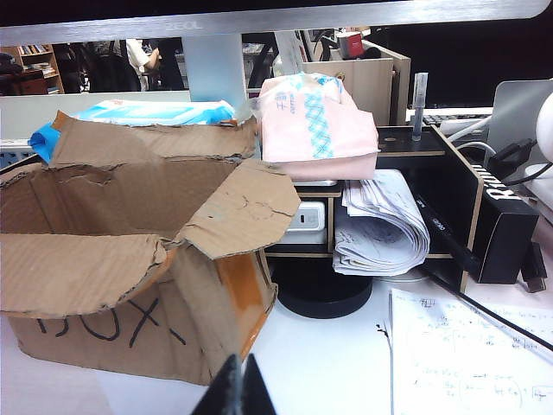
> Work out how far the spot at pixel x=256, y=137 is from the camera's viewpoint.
Somewhere near 13.4 in.
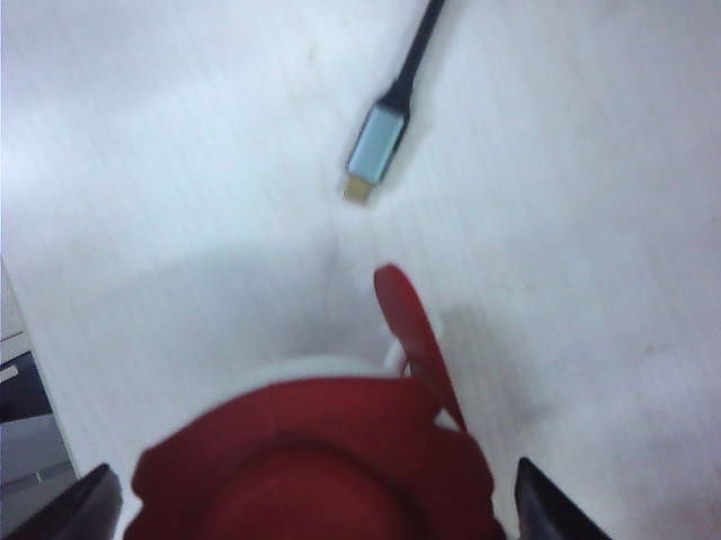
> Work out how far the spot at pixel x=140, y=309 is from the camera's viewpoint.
Somewhere near 6.0 in.
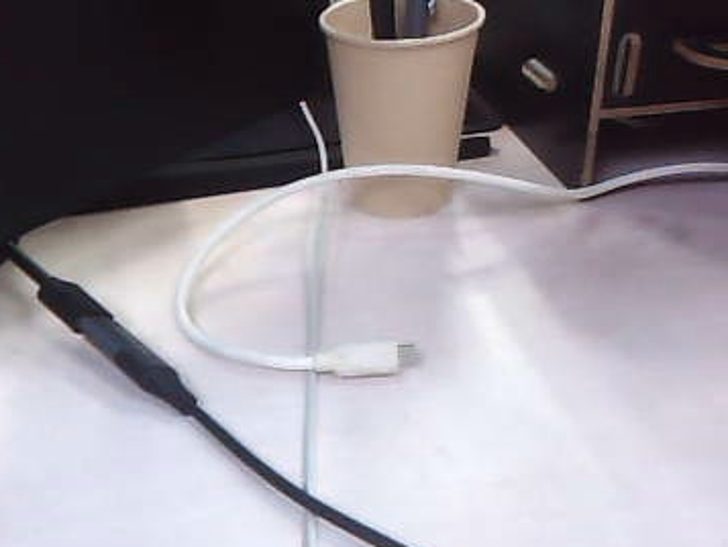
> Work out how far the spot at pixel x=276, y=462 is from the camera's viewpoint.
Somewhere near 12.5 in.
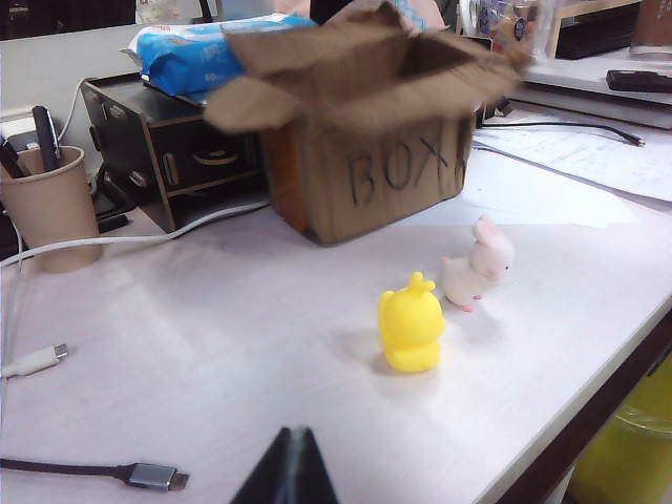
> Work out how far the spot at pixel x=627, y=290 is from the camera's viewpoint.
Somewhere near 14.2 in.
